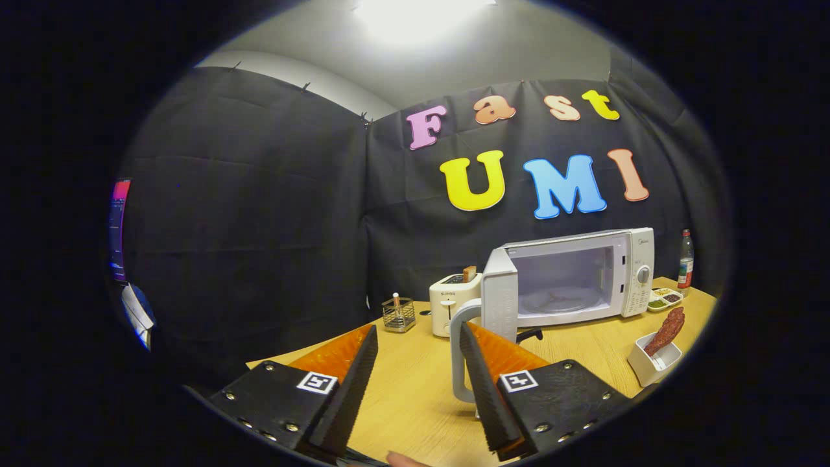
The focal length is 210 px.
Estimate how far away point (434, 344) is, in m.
0.461
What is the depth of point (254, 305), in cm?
57.8
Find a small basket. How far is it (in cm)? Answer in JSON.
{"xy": [399, 315], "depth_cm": 59.9}
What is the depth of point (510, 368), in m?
0.080
